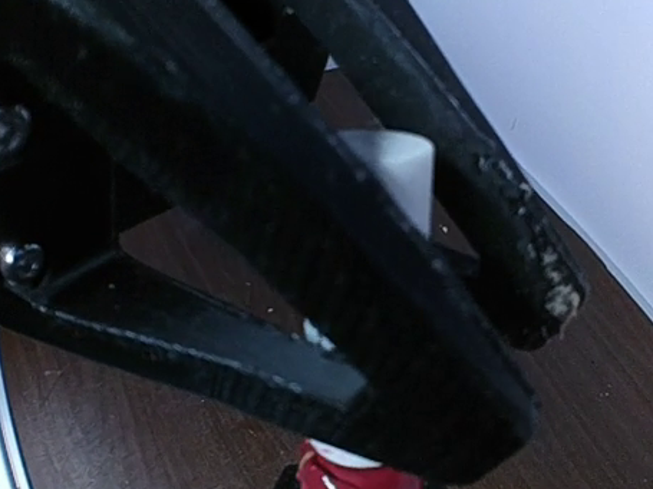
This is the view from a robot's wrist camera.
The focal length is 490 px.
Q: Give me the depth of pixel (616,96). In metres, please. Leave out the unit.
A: 0.512
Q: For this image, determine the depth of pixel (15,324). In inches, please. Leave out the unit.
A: 2.5
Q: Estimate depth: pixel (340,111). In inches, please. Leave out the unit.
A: 27.7
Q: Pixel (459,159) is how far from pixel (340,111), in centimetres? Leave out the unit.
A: 66.9
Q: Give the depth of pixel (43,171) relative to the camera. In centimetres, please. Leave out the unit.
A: 5.4
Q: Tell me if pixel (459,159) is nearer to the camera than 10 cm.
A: yes
